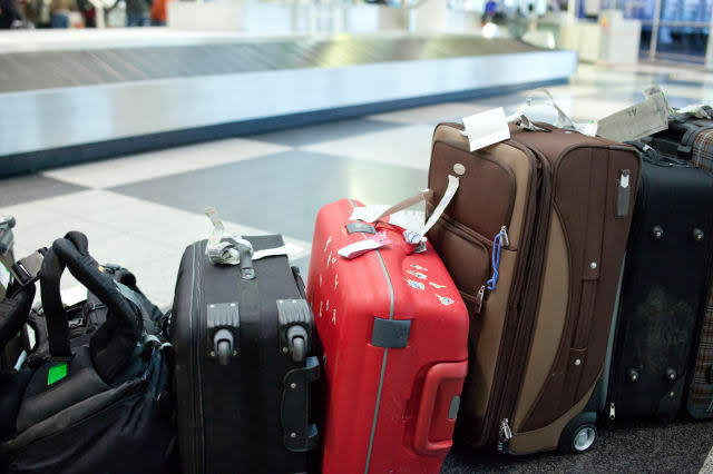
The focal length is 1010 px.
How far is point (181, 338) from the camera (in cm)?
189.5
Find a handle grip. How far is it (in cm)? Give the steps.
Location: (440, 410)
Endpoints: (423, 454), (450, 363)
Size in pixels = sqrt((450 - 423)^2 + (454 - 363)^2) = 95 px
Actual size: about 18.5 cm
Distance = focal length * actual size / size in pixels = 1010 * 18.5 / 95 = 196.7 cm
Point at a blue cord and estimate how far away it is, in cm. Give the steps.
Location: (495, 260)
Endpoints: (491, 290), (500, 231)
Size in pixels = sqrt((500 - 491)^2 + (290 - 231)^2) = 60 px
Actual size: about 12.2 cm
Distance = focal length * actual size / size in pixels = 1010 * 12.2 / 60 = 205.4 cm
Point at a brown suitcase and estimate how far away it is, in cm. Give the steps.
Location: (536, 275)
Endpoints: (531, 451), (538, 124)
Size in pixels = sqrt((538 - 531)^2 + (451 - 124)^2) = 327 px
Actual size: about 68.0 cm
Distance = focal length * actual size / size in pixels = 1010 * 68.0 / 327 = 210.0 cm
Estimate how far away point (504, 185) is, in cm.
203.9
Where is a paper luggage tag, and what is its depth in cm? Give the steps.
Location: (636, 120)
Endpoints: (599, 134), (667, 108)
Size in pixels = sqrt((667 - 599)^2 + (134 - 108)^2) = 73 px
Actual size: about 18.1 cm
Distance = focal length * actual size / size in pixels = 1010 * 18.1 / 73 = 250.4 cm
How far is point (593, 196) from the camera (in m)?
2.043
